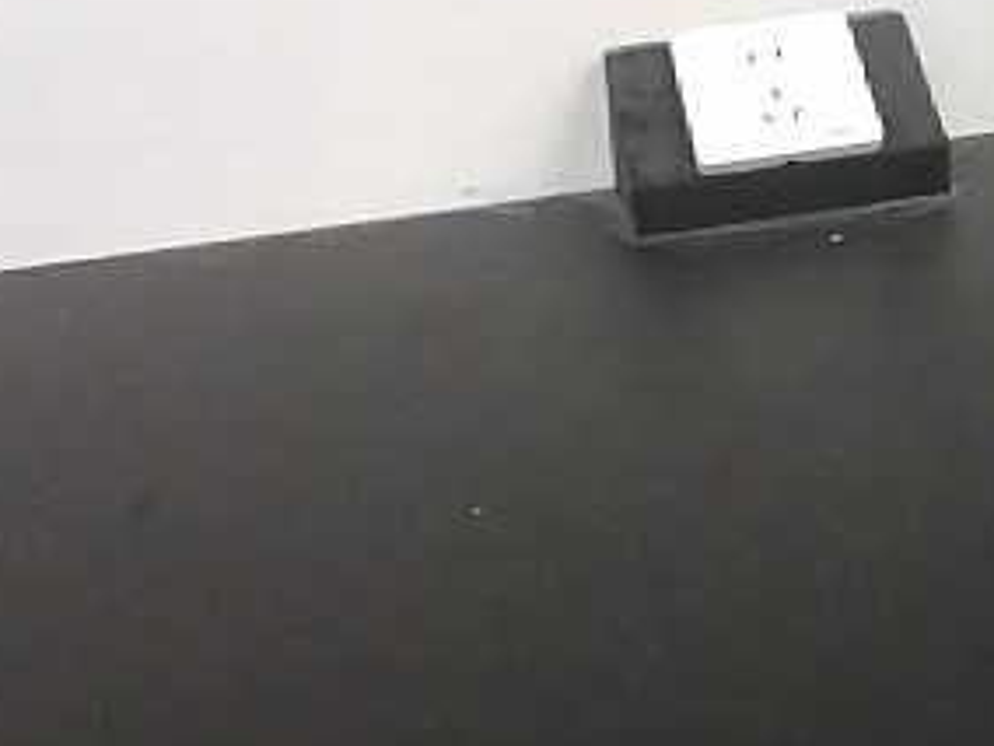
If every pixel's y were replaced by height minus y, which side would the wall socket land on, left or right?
right
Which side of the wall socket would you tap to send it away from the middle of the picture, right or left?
left
